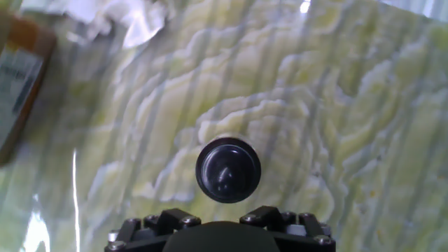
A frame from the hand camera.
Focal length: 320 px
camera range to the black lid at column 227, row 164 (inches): 11
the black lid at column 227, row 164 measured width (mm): 62
